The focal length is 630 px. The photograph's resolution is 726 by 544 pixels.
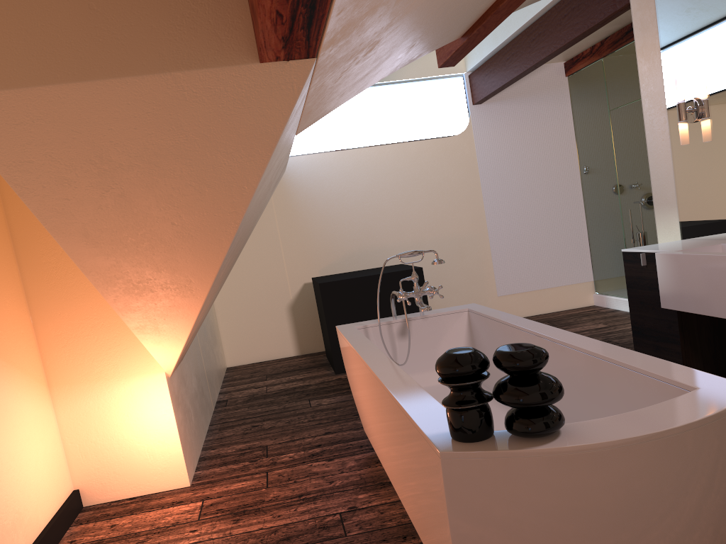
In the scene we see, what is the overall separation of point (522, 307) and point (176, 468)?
14.1 feet

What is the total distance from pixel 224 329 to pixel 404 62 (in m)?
3.84

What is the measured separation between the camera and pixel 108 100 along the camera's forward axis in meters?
1.40

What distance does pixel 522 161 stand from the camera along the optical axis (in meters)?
6.39

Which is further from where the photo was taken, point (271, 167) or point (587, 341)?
point (587, 341)

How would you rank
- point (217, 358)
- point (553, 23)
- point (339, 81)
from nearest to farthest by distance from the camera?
point (339, 81), point (553, 23), point (217, 358)

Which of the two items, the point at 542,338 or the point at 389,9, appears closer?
the point at 389,9

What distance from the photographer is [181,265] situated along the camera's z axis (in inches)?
84.4

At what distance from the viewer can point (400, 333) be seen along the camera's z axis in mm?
3342

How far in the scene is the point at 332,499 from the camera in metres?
2.80

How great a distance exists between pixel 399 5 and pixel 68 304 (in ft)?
7.20

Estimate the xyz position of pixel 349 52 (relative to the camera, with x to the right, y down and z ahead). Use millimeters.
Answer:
(-36, -645, 1651)

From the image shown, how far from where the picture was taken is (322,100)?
210 centimetres

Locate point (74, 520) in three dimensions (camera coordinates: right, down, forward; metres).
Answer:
(-1.37, 1.06, 2.98)

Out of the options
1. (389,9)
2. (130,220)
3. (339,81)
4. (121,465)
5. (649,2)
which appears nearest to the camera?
(389,9)

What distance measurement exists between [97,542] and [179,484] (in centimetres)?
53

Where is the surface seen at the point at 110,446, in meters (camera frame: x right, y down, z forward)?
(-1.25, 0.74, 3.10)

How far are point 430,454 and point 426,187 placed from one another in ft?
16.4

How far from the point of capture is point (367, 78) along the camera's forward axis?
2.48 m

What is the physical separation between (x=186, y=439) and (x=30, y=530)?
0.88 metres

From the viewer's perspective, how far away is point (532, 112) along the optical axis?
20.9 ft

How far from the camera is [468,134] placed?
248 inches

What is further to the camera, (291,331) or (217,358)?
(291,331)
